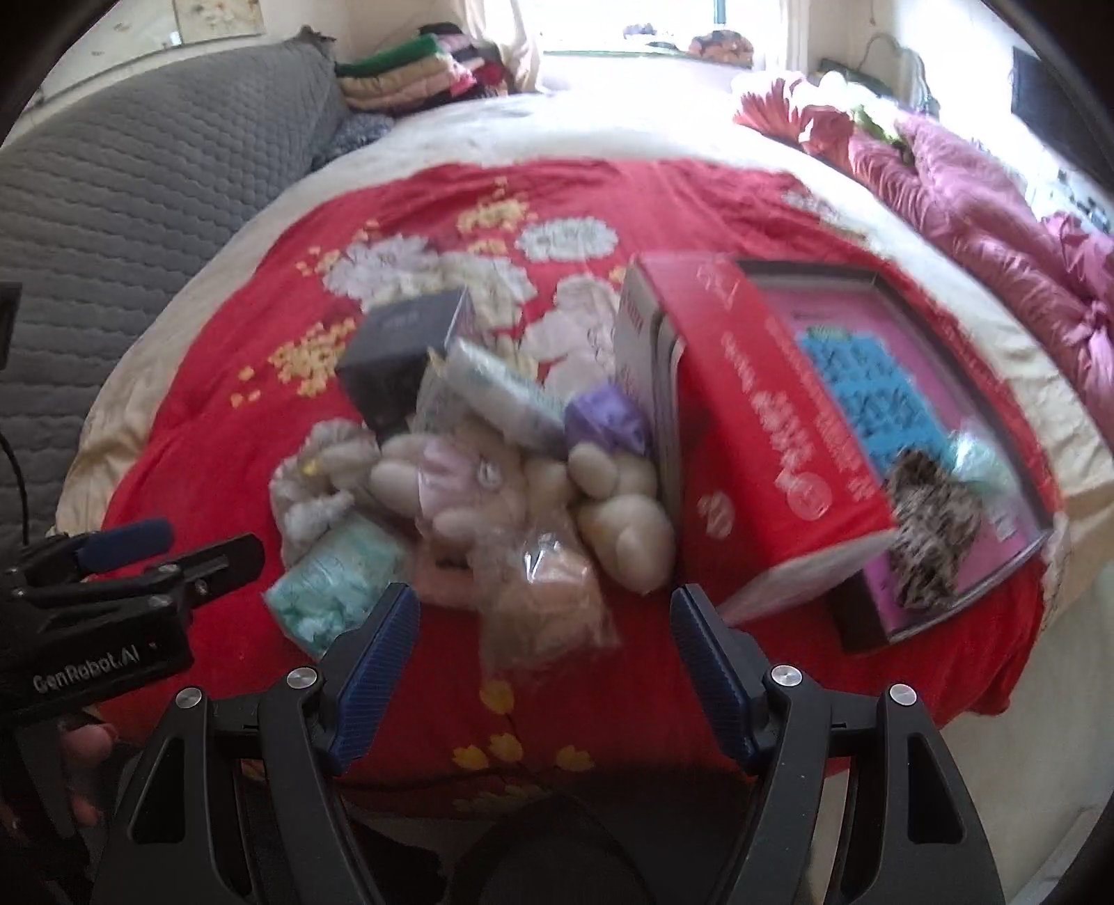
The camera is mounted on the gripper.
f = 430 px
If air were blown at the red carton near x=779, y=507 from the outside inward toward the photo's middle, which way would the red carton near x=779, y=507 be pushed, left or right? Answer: Left
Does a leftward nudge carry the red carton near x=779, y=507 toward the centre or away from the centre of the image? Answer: Toward the centre
